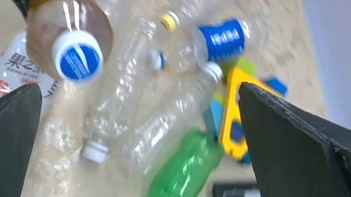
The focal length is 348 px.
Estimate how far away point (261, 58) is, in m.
0.641
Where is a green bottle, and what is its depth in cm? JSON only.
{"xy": [187, 177], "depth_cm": 45.7}
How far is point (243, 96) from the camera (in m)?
0.143
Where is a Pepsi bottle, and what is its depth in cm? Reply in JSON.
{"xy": [222, 39], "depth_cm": 56.0}
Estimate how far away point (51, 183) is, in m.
0.448
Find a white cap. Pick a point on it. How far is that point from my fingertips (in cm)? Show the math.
Where the fingertips would meet: pixel (138, 92), depth ≈ 14.9 cm
White cap: pixel (94, 152), depth ≈ 45.1 cm
Ahead = object depth − fingertip depth = 45.1 − 14.9 = 30.2 cm
Right of the fingertips ≈ -6.1 cm
Down from the fingertips ≈ 11.6 cm
Straight-line distance = √(ahead² + right² + down²) = √(30.2² + (-6.1)² + 11.6²) = 32.9 cm
